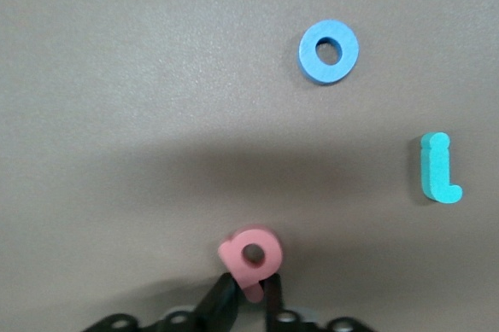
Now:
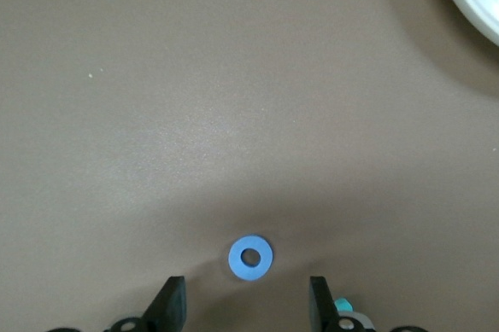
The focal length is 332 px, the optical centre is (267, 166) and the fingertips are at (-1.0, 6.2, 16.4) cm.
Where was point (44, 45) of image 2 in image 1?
out of view
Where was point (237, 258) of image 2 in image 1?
[310, 49]
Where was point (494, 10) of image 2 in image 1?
out of view
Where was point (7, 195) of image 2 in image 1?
out of view
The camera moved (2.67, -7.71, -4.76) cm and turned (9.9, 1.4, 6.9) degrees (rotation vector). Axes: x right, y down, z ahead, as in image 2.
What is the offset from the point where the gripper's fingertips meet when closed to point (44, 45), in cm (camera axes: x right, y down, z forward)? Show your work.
Match in image 1: out of view, so can't triangulate
Estimated depth ≈ 18.7 cm
Right of the camera ≈ -12.7 cm
Down from the camera ≈ -6.9 cm
From the fingertips = (right, down, depth) - fingertips = (-12.7, -6.9, 18.7) - (-1.0, 6.2, 16.4) = (-11.7, -13.1, 2.3) cm
Would the fingertips close on that exact spot? no
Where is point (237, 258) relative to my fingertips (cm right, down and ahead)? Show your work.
Match in image 1: (310, 49)
Lens distortion: small
With the camera's turn undone = (310, 49) rotated by (-9.9, -1.4, -6.9) degrees = (290, 107)
Disparity in y = 107 - 258 = -151 px
Pixels from centre = 107 - 166 = -59 px
Depth = (focal length × move down - pixels from centre × move ahead) / disparity = (332 × (-7.71) - (-59) × (-4.76)) / (-151) = (-2559.72 - 280.84) / (-151) = -2840.56 / (-151) = 18.8 cm
Right of the camera = (x - centre x) × depth / focal length = (237 - 267) × 18.8 / 332 = -1.7 cm
Down from the camera = (y - centre y) × depth / focal length = (258 - 166) × 18.8 / 332 = 5.2 cm
From the fingertips = (right, down, depth) - fingertips = (-1.7, 5.2, 18.8) - (-1.0, 6.2, 16.4) = (-0.7, -1.0, 2.4) cm
Would the fingertips close on that exact spot? no
